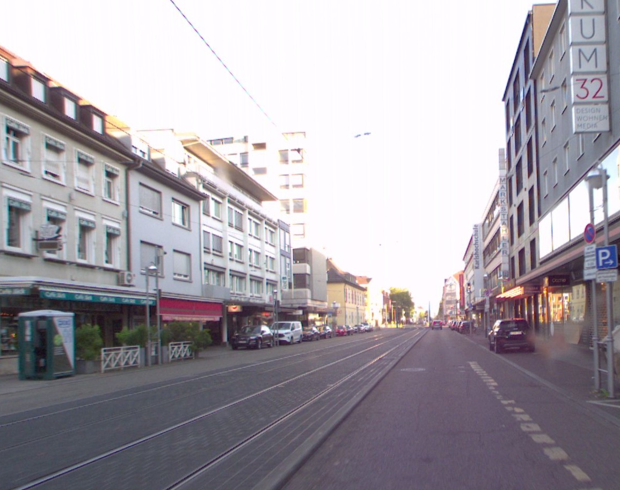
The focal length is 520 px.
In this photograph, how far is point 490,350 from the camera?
80.0 feet

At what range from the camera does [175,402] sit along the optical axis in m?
10.8

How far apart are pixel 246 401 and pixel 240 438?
130 inches

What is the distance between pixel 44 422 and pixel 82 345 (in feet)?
41.8

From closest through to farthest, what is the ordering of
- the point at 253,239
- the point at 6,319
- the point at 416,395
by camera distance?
the point at 416,395 < the point at 6,319 < the point at 253,239

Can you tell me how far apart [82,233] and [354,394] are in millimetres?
21325

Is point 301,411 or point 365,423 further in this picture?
point 301,411

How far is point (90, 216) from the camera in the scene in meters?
28.0

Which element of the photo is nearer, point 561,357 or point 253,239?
point 561,357

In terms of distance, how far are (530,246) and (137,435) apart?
101 feet

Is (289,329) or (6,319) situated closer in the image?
(6,319)

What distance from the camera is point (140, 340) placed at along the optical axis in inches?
948

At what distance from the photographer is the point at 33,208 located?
2469 cm

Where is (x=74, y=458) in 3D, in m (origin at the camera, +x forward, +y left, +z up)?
(6.38, 2.58, -2.41)

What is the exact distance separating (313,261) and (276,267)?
15186 millimetres

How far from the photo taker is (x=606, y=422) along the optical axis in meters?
6.57

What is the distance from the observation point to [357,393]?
10249mm

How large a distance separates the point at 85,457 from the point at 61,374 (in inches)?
578

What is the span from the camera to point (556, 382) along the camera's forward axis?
11016 millimetres

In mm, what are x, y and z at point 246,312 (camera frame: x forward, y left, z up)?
(46810, 4970, -5899)

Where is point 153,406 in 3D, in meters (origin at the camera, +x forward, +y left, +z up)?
(10.17, 2.76, -2.98)

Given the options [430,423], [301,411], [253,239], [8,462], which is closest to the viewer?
[8,462]

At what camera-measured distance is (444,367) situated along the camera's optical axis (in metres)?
16.0
